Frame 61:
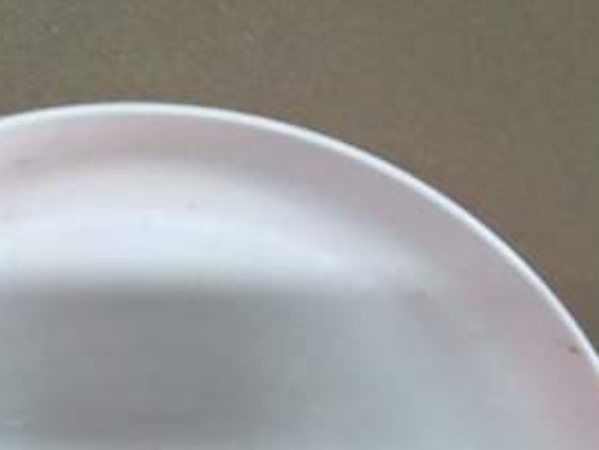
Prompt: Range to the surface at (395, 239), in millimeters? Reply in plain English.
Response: Somewhere near 152 millimetres.

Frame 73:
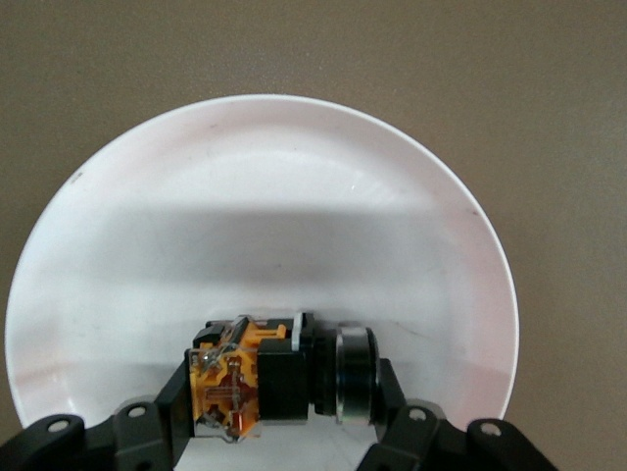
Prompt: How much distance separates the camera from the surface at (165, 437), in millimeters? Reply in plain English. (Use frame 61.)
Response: Somewhere near 153 millimetres.

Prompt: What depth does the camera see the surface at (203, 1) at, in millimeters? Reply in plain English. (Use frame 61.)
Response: Roughly 156 millimetres from the viewpoint.

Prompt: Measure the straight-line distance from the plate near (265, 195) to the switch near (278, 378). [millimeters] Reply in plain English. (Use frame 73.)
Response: It's about 66 millimetres.

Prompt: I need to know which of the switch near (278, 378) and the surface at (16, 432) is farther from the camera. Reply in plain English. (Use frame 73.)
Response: the surface at (16, 432)

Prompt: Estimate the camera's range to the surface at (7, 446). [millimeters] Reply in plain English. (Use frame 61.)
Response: Looks like 148 millimetres.

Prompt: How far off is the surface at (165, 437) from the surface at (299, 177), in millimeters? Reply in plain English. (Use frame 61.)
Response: ~53 millimetres

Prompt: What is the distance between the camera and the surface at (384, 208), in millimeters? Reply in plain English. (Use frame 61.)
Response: It's 149 millimetres away.

